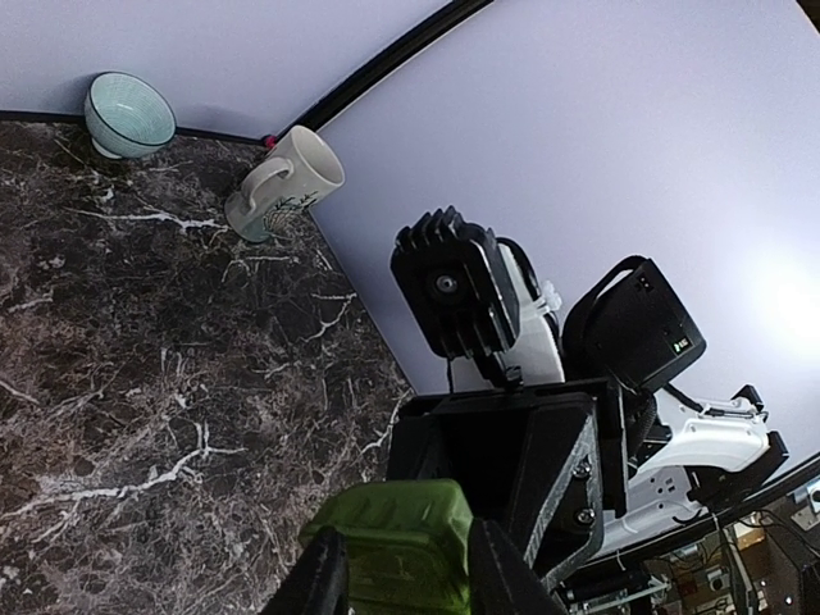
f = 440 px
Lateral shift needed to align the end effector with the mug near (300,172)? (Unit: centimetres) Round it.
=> 11 centimetres left
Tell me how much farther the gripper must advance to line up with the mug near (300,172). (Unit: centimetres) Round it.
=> 42 centimetres
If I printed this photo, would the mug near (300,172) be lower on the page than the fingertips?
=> no
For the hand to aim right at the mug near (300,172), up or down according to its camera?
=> up
